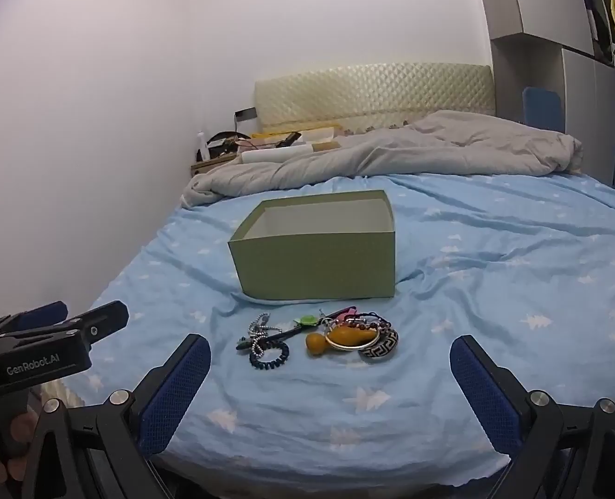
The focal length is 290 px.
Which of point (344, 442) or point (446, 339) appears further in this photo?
point (446, 339)

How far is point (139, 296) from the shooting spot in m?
0.527

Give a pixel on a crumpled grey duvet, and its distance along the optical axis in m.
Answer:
(400, 149), 0.868 m

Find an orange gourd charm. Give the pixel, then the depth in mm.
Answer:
(340, 339), 322 mm

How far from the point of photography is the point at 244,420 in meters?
0.270

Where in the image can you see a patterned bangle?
(379,347)

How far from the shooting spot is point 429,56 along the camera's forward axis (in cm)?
156.3

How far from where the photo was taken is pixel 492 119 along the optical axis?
3.466ft

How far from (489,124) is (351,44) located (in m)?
1.194

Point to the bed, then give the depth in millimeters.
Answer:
(539,270), 361 millimeters

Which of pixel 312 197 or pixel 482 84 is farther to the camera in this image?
pixel 482 84

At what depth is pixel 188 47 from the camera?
1609 millimetres

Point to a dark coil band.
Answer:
(269, 358)

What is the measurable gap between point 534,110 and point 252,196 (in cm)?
173.5

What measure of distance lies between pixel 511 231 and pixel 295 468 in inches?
22.51

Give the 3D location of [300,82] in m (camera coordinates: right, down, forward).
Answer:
(-0.070, -1.168, 1.752)

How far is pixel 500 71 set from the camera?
1.424m

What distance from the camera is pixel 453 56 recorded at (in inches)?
59.85

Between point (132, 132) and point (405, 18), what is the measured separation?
1.932 m

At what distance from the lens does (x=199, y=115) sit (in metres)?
1.900

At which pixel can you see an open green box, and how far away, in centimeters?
(317,267), 40.3 centimeters

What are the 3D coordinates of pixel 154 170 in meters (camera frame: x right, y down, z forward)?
(-0.875, -0.446, 1.407)

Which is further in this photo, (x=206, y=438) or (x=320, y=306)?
(x=320, y=306)
